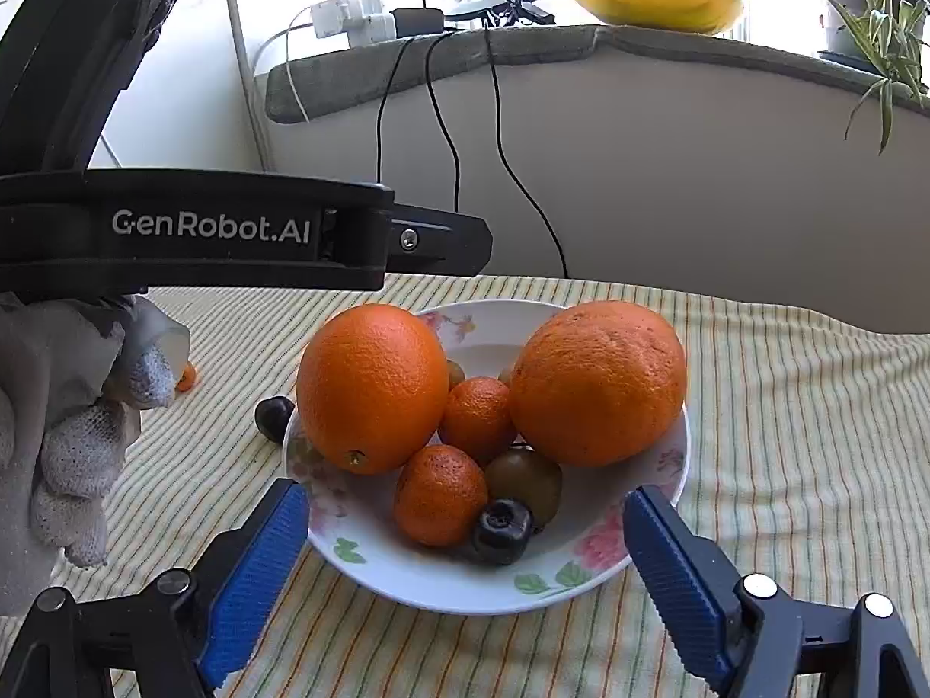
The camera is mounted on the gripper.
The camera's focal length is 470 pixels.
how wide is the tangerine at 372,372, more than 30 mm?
yes
